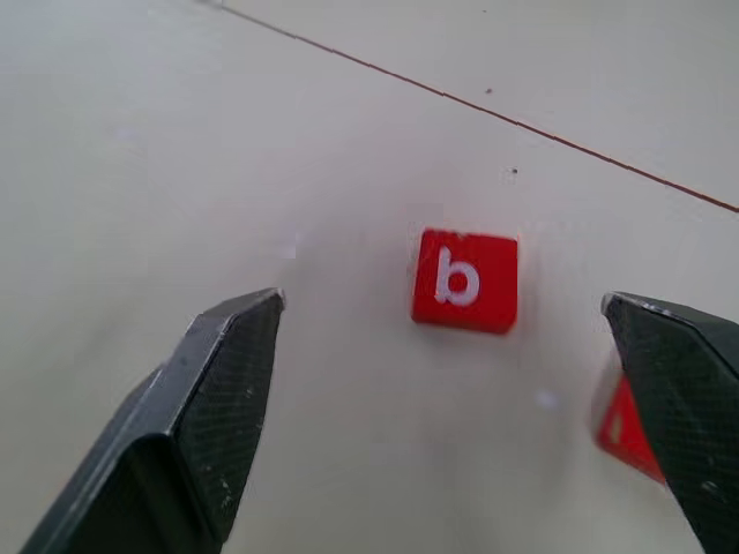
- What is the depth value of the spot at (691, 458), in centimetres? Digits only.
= 7.0
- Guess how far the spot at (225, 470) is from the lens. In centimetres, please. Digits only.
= 6.8
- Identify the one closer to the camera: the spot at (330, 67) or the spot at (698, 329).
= spot at (698, 329)
